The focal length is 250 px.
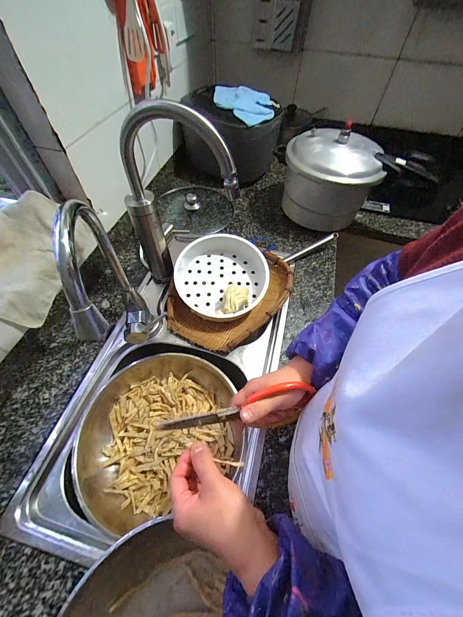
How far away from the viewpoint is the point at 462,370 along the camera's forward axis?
11.6 centimetres

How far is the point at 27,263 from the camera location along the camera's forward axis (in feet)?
1.598

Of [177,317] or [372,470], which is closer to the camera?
[372,470]

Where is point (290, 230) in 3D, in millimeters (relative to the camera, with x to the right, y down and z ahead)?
(185, -241, 785)

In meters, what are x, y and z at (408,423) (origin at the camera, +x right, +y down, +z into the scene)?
(0.098, 0.064, 0.139)

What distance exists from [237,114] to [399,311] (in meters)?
0.812

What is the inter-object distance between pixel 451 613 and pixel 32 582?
19.89 inches

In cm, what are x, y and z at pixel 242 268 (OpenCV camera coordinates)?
(3.2, -11.0, 69.0)

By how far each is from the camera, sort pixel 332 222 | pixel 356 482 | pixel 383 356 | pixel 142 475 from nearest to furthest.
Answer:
pixel 356 482 < pixel 383 356 < pixel 142 475 < pixel 332 222

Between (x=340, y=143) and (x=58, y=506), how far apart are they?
962 millimetres

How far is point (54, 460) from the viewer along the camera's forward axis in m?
0.437

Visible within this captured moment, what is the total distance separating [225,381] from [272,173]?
0.819m

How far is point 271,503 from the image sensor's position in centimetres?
38.9

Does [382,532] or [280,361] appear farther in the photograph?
[280,361]

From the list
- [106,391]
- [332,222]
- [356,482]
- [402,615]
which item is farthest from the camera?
[332,222]

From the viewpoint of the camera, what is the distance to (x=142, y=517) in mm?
444

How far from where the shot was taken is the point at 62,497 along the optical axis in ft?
1.344

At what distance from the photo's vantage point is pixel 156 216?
20.60 inches

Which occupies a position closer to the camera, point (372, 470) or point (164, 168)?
point (372, 470)

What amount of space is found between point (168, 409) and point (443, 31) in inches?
57.45

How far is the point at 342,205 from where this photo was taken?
704mm

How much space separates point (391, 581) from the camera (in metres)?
0.127

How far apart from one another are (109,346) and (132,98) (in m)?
0.640
